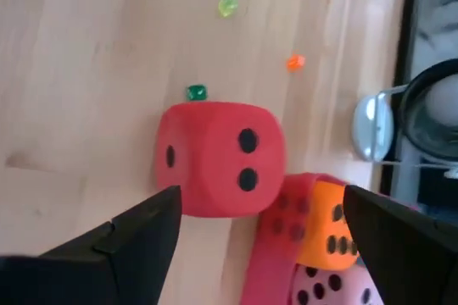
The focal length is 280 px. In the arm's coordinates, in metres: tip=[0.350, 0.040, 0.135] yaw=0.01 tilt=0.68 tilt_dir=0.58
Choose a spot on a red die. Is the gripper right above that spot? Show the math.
Red die: at (218, 158)
Where the gripper would land: (176, 176)
Gap right in the picture ≈ 0.019 m
Gap up in the picture ≈ 0.013 m
Picture right, in the arm's axes = (cos(yaw), sin(yaw)) = (cos(0.01), sin(0.01)) = (1.000, 0.010)
Picture up, in the arm's axes = (-sin(yaw), cos(yaw)) = (-0.010, 1.000)
Move = gap right * picture right + gap up * picture up = 0.019 * (1.000, 0.010) + 0.013 * (-0.010, 1.000) = (0.019, 0.013) m
Target = tip + move = (0.350, 0.040) + (0.019, 0.013) = (0.369, 0.053) m
Distance to move = sqrt(0.019^2 + 0.013^2) = 0.023 m
Lined up (within 0.02 m)? 0.023 >= 0.02, so no
